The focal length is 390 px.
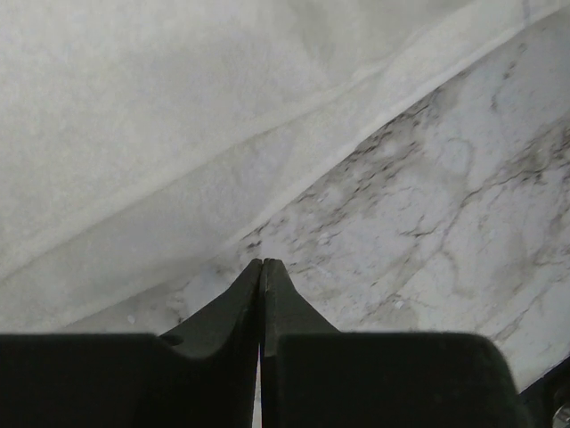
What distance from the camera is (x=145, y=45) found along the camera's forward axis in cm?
14.4

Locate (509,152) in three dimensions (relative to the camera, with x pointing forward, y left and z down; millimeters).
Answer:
(244, -142, -39)

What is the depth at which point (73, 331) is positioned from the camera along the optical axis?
0.517 ft

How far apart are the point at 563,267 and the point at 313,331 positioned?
1.021 feet

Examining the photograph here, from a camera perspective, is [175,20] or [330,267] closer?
[175,20]

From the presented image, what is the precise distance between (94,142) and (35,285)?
60mm

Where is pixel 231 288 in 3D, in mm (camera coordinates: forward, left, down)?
(108, 15, 21)

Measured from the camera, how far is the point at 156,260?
165mm

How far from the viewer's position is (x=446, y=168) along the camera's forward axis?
0.224 meters

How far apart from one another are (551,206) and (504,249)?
5.1 cm

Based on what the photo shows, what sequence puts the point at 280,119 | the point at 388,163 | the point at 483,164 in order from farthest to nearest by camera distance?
the point at 483,164
the point at 388,163
the point at 280,119

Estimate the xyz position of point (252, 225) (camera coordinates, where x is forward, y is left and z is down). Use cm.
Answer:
(18.0, 1.5, 0.5)

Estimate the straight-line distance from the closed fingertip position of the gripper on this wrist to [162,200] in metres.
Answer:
0.051

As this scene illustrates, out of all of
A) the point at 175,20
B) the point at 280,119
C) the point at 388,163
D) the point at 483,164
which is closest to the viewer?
the point at 175,20

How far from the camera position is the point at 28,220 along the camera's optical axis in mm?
141

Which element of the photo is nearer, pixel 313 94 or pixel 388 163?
pixel 313 94

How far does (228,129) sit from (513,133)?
0.184 meters

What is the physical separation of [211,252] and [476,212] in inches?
6.73

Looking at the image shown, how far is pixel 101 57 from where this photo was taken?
13.9 centimetres

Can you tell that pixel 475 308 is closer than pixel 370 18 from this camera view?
No

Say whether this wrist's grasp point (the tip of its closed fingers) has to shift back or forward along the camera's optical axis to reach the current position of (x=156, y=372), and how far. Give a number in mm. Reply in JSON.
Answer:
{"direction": "back", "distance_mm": 115}

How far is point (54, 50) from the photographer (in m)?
0.132

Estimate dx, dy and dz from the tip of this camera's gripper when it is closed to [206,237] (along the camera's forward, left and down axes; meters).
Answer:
(0.023, 0.027, -0.010)

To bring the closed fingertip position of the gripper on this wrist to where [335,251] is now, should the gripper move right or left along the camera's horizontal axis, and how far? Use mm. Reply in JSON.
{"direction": "right", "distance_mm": 35}

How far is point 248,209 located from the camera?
17.8cm

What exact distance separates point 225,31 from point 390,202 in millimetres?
120

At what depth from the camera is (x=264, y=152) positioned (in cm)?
17.4
